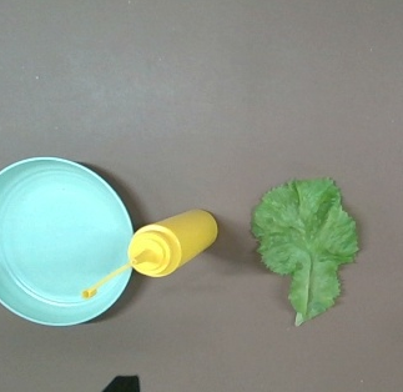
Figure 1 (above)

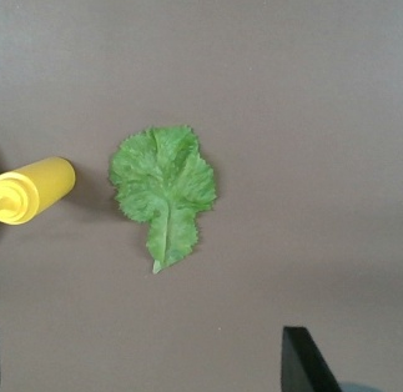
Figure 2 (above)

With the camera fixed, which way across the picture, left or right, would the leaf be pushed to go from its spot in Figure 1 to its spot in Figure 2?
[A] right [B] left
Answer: [B] left
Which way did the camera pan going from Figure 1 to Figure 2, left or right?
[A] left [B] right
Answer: [B] right
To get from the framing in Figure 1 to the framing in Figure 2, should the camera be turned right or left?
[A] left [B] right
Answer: [B] right
